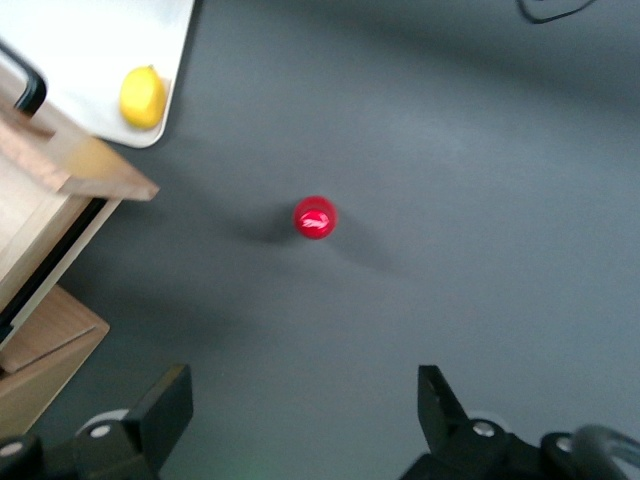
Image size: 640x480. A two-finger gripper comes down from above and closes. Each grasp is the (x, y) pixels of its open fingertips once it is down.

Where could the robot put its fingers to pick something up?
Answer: [[118, 101], [177, 97]]

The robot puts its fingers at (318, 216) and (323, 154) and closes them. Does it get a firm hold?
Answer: No

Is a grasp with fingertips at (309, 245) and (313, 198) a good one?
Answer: Yes

